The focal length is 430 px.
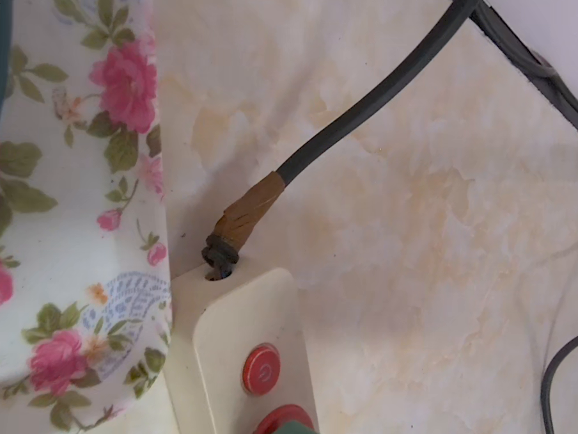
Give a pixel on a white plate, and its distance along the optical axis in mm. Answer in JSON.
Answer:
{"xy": [1, 28], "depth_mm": 90}

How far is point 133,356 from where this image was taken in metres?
0.13

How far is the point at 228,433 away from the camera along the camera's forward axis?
0.460 ft

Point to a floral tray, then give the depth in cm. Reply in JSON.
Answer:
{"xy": [115, 81], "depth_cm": 12.7}

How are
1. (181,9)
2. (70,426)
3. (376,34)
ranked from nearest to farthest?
(70,426) < (181,9) < (376,34)

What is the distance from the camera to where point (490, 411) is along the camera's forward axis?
1.235 ft

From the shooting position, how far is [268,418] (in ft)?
0.50

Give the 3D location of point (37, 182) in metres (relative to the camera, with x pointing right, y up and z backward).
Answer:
(-0.073, 0.009, -0.116)

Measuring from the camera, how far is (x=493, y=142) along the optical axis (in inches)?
13.28

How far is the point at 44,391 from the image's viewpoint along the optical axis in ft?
0.39

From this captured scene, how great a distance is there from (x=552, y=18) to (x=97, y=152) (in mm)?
388

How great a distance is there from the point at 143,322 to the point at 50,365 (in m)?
0.03

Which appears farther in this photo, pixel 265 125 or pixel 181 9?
pixel 265 125

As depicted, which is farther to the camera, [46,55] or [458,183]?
[458,183]

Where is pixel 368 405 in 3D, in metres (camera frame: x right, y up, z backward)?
(0.043, -0.101, -0.252)

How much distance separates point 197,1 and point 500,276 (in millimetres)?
314

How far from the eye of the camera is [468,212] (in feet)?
1.05

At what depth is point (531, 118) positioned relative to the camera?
0.38 m

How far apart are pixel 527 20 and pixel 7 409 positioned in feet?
1.41
